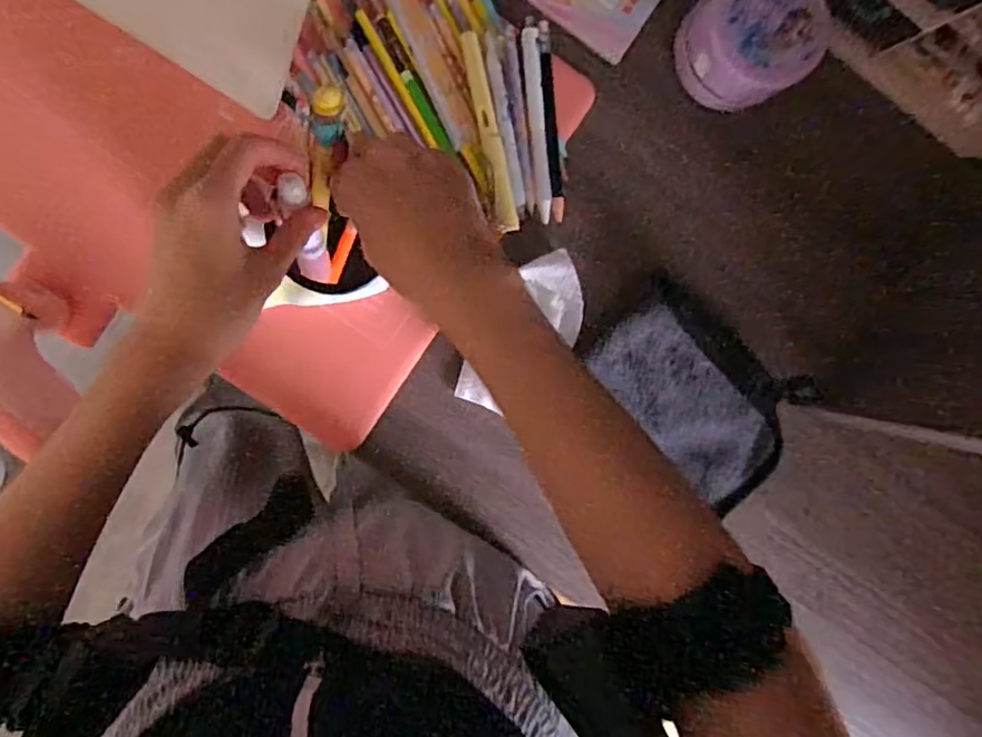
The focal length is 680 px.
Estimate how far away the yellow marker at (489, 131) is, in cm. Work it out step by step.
Edges: (468, 30), (509, 231)
Actual size across the line of sight ≈ 14.3 cm
Size in pixels = √((509 − 468)² + (231 − 30)²) = 205 px
Distance from the camera = focal length × actual size ÷ size in pixels = 680 × 14.3 ÷ 205 = 47.4 cm
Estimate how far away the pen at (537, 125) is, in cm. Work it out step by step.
Edges: (532, 26), (541, 223)
Actual size across the line of sight ≈ 13.8 cm
Size in pixels = √((541 − 532)² + (223 − 26)²) = 197 px
Distance from the camera = focal length × actual size ÷ size in pixels = 680 × 13.8 ÷ 197 = 47.6 cm
